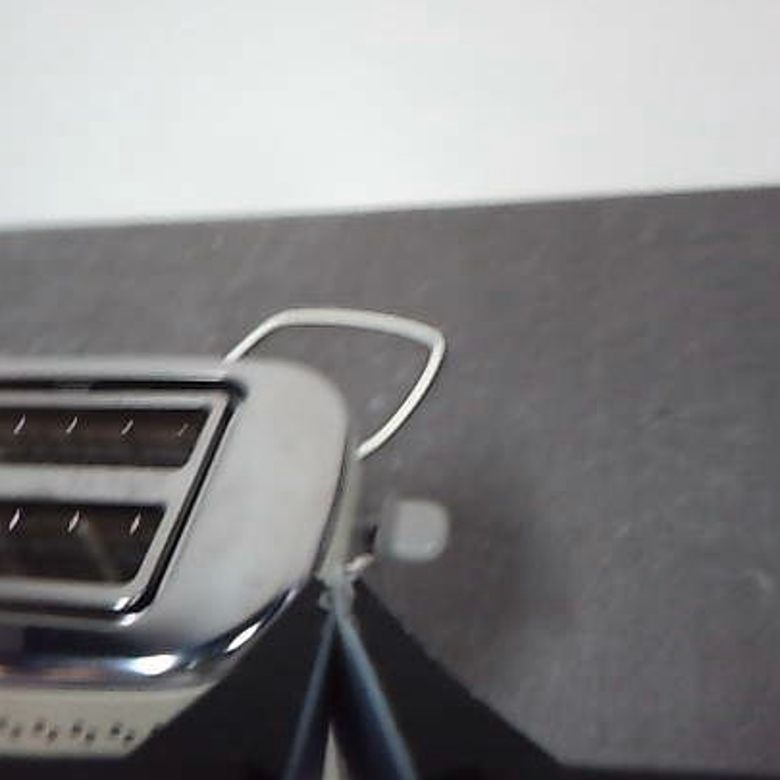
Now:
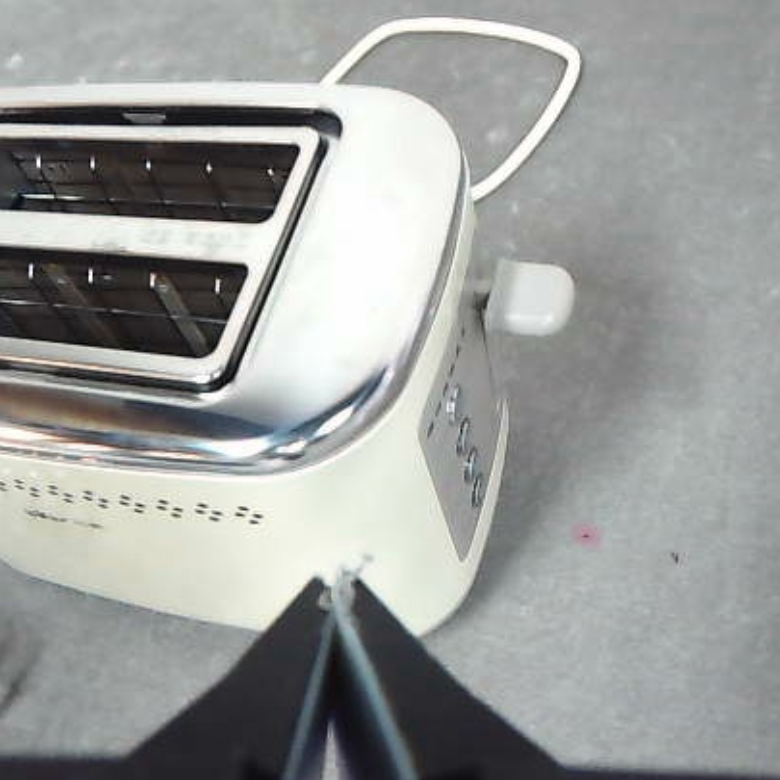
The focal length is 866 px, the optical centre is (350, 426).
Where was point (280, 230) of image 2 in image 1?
[193, 475]
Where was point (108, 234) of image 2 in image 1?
[34, 482]
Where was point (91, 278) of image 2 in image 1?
[14, 521]
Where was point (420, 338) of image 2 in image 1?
[319, 563]
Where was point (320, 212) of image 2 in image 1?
[228, 461]
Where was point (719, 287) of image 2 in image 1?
[576, 528]
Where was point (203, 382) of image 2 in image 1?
[121, 606]
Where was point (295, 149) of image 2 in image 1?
[205, 412]
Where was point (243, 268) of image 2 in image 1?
[159, 508]
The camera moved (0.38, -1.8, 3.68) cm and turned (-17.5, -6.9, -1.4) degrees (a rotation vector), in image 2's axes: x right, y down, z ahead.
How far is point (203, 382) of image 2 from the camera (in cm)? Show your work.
Match in image 1: (121, 606)
Lens distortion: small
Without the rotation = (121, 606) rotated by (17.5, 6.9, 1.4) degrees = (232, 333)
Disparity in y = 333 - 382 = -49 px
Pixels from centre = 333 - 426 = -93 px
Depth = (focal length * move down - pixels from centre * move ahead) / disparity = (866 * (-1.8) - (-93) * 3.68) / (-49) = (-1558.8 - (-342.24)) / (-49) = -1216.56 / (-49) = 24.8 cm
